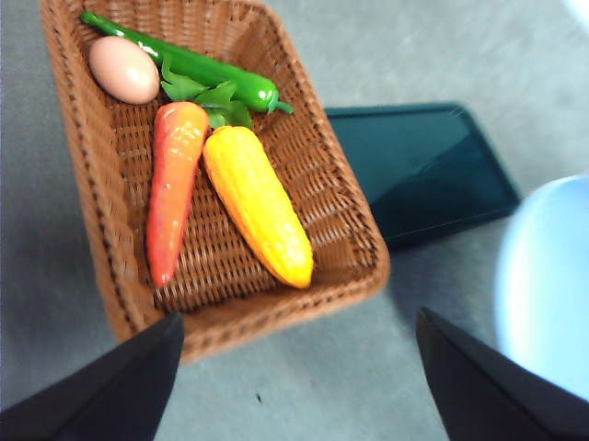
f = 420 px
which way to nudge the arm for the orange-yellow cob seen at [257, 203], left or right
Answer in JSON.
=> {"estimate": "left"}
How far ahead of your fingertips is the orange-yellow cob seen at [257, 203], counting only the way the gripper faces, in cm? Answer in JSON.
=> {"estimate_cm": 18.7}
